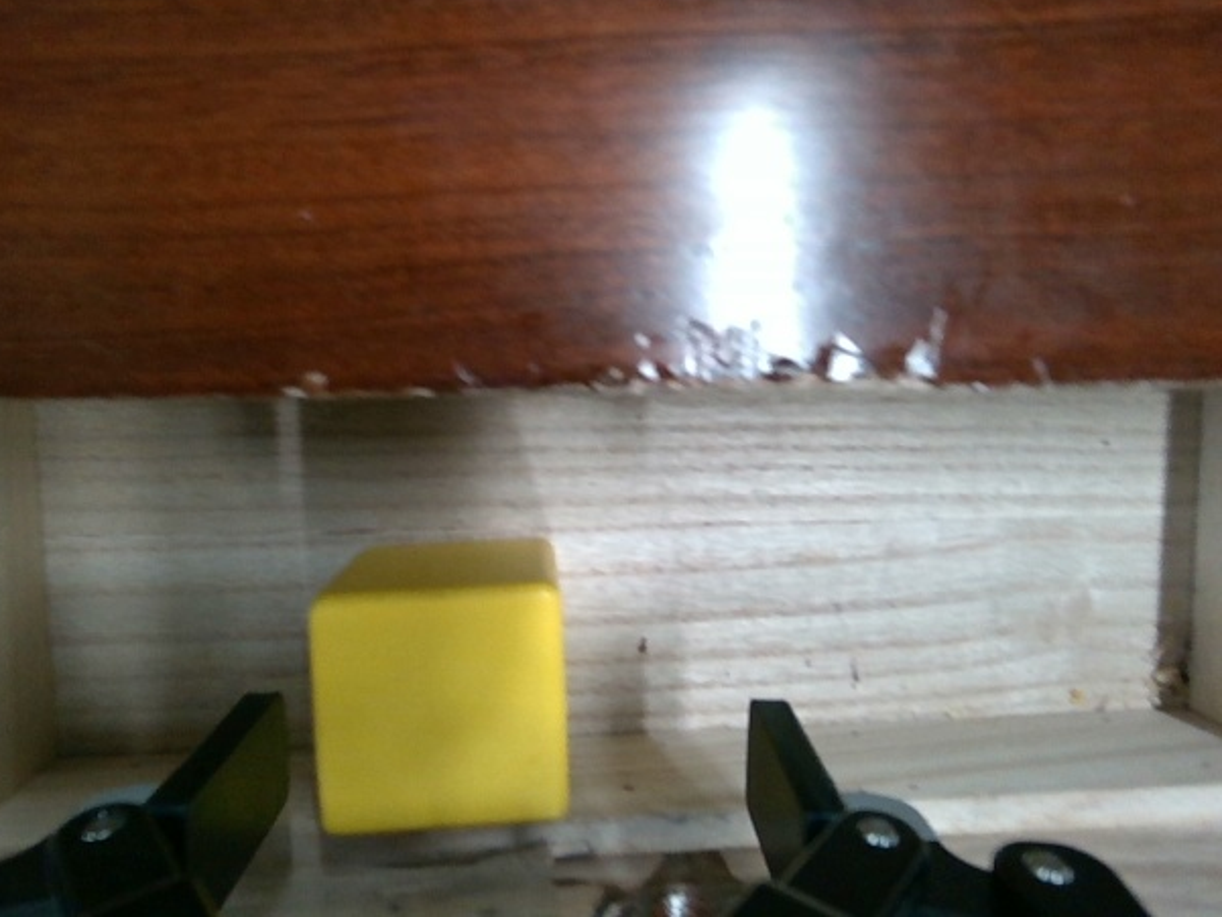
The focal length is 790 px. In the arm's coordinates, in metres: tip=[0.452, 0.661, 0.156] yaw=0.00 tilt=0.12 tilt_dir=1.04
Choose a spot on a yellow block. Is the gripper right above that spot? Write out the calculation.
Yellow block: pixel (444, 684)
Where the gripper would land: (524, 718)
Error right in the image ≈ -0.016 m
Error up in the image ≈ 0.012 m
Image right, in the arm's axes = (cos(yaw), sin(yaw)) = (cos(0.00), sin(0.00)) = (1.000, 0.000)
Image up, in the arm's axes = (-sin(yaw), cos(yaw)) = (0.000, 1.000)
Move = error right × image right + error up × image up = -0.016 × (1.000, 0.000) + 0.012 × (0.000, 1.000) = (-0.016, 0.012) m
New position = tip + move = (0.452, 0.661) + (-0.016, 0.012) = (0.436, 0.673) m
Distance to move = √((-0.016)² + 0.012²) = 0.02000 m
Lined up (within 0.02 m)? 0.02000 ≥ 0.02, so no
